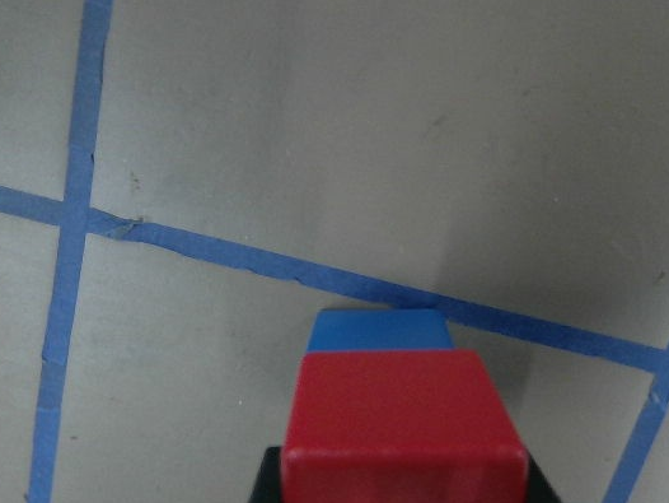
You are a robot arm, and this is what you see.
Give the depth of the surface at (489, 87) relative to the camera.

Roughly 8.1 inches.

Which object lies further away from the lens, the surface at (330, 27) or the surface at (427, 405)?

The surface at (330, 27) is more distant.

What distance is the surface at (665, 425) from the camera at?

It's 9.1 inches away.

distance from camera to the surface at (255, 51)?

The depth is 8.2 inches.

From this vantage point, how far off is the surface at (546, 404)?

It's roughly 9.2 inches from the lens.

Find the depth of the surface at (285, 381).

Approximately 9.4 inches.

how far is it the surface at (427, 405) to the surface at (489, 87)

Close to 4.7 inches.

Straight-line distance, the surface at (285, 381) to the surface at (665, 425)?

Straight line: 6.0 inches.

